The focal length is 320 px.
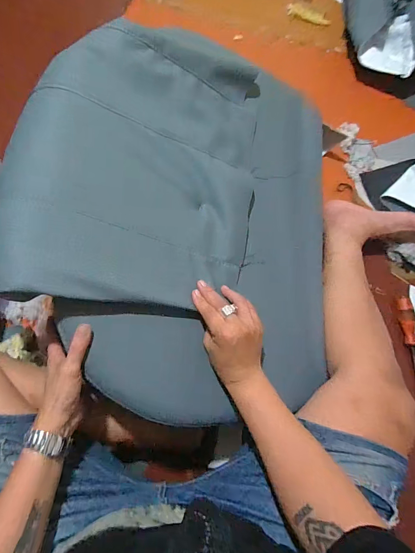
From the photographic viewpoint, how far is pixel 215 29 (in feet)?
2.786

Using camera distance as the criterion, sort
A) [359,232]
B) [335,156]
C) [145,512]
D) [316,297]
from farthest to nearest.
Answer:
[335,156]
[359,232]
[316,297]
[145,512]

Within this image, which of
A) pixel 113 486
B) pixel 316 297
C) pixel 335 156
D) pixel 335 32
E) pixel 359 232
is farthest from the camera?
pixel 335 32

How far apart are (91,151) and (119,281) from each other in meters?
0.199

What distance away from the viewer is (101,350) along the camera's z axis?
1.685 ft

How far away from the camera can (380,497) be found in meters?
0.455

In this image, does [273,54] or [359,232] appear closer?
[359,232]

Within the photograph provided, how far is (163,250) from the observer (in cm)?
49.6

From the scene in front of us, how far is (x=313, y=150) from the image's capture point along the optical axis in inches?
27.48

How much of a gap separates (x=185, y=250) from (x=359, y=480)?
0.394 m

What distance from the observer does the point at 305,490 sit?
0.383 meters

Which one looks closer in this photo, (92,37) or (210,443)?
(92,37)

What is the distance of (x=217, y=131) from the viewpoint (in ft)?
1.857

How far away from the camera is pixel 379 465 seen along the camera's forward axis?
0.471m

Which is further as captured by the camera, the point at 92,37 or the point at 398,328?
the point at 398,328

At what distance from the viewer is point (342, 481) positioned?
0.386m

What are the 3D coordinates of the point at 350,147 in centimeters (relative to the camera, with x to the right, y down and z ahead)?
(36.3, -33.4, 83.5)

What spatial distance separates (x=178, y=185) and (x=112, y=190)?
0.115 meters

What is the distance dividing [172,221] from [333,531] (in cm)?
42.2

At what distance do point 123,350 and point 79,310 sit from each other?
118 millimetres

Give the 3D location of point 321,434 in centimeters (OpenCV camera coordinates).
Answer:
(15.8, 22.1, 48.6)

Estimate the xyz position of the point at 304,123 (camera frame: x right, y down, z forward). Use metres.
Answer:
(0.207, -0.337, 0.696)

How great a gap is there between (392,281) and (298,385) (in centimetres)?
36.2
